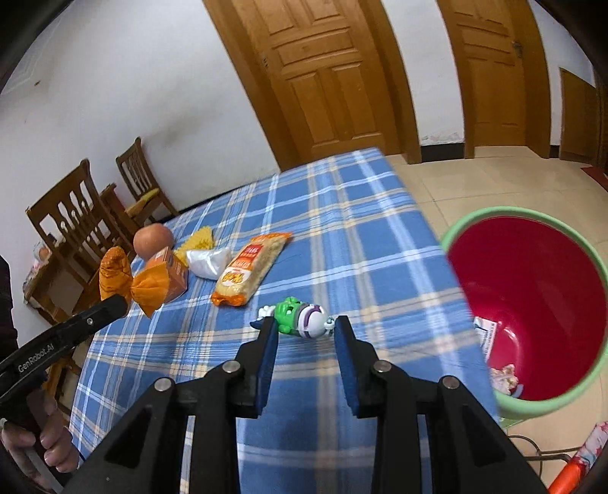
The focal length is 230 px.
width of the crumpled white bag in scene:
3 centimetres
farther item, the table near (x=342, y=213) vs the noodle pack:
the table
